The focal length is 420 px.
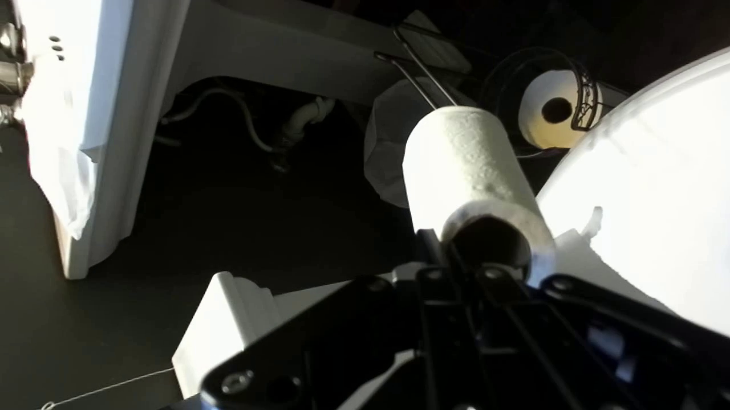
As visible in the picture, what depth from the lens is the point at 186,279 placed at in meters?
0.675

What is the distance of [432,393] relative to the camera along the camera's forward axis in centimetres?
7.5

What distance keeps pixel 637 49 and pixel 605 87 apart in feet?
0.824

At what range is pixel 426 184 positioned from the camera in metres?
0.178

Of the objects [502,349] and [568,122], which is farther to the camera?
[568,122]

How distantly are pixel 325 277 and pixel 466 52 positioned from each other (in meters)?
0.715

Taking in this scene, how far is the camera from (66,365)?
515 millimetres

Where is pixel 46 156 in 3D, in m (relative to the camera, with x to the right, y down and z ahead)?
(-0.345, -0.055, 0.449)

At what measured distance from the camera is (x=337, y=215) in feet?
3.171

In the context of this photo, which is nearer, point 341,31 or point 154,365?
point 154,365

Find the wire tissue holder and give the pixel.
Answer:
(425,68)

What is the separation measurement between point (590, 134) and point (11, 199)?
817 mm

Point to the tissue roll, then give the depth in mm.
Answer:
(470, 151), 176 mm

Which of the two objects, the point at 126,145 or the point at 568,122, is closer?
the point at 126,145

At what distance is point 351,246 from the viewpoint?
3.012 feet

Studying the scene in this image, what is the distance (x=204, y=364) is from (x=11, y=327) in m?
0.247

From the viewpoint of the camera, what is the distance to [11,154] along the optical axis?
650 millimetres

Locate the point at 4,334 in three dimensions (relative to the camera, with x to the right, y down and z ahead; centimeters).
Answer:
(-43.7, 15.3, 50.4)

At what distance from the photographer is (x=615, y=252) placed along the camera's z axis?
52.1 cm
